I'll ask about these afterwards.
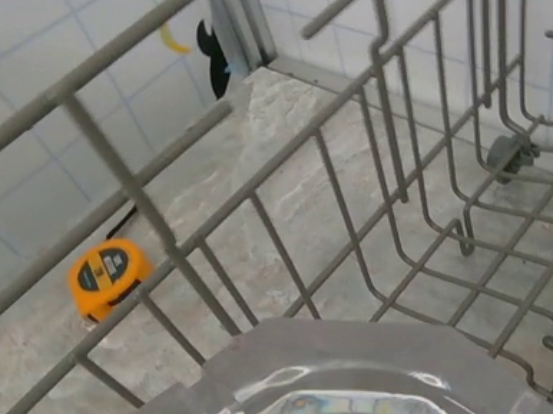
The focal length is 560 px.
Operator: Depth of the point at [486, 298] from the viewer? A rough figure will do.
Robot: 13 inches
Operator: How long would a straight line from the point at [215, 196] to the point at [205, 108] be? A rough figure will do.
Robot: 8 inches
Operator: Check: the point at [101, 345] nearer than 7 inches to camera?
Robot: nope
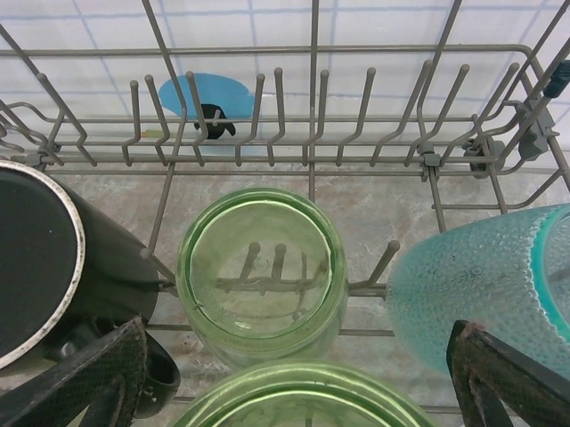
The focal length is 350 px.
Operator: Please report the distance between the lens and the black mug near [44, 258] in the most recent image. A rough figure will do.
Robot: 5 inches
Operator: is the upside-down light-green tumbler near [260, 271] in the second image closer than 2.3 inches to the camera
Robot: nope
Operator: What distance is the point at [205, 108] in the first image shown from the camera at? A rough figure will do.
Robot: 25 inches
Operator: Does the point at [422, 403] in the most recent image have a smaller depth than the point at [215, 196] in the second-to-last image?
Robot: yep
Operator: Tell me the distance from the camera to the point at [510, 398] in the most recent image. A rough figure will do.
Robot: 3 inches
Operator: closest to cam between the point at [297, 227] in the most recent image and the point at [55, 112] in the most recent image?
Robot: the point at [297, 227] in the most recent image
